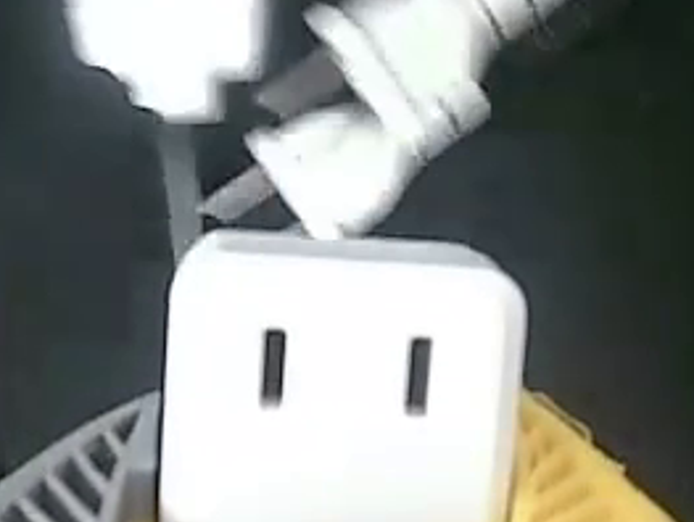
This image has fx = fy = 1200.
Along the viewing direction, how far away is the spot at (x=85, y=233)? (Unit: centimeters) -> 23.3cm
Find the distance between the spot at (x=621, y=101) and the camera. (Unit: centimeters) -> 22.2cm
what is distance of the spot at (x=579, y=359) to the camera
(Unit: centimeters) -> 23.1cm
